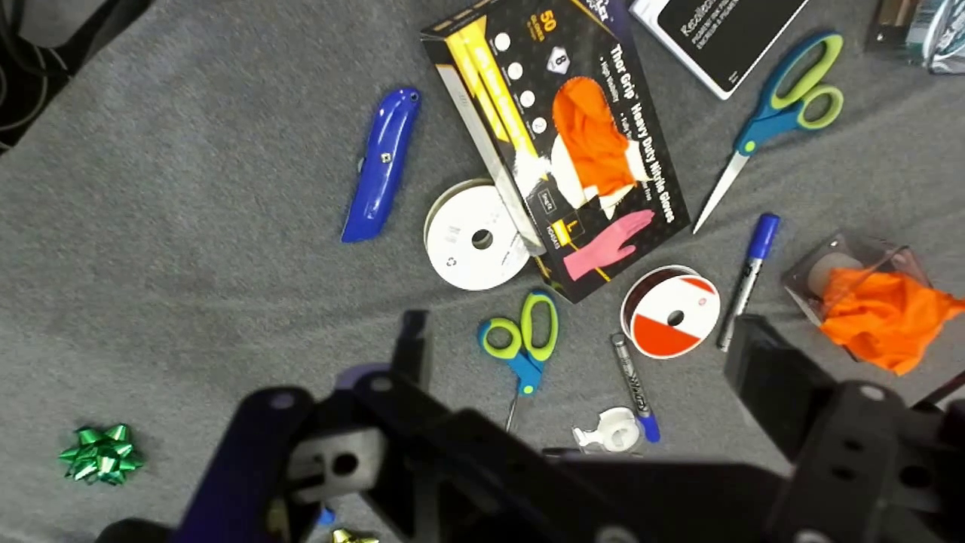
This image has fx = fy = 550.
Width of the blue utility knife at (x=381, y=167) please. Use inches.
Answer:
about 1.3 in
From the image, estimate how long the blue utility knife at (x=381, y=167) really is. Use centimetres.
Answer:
about 13.3 cm
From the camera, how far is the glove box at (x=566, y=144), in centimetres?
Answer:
about 41.9 cm
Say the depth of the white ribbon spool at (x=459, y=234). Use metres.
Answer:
about 0.489 m
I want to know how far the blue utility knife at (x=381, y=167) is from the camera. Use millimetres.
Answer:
about 456 mm
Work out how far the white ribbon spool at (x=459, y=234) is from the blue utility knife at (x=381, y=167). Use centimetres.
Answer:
about 8.9 cm
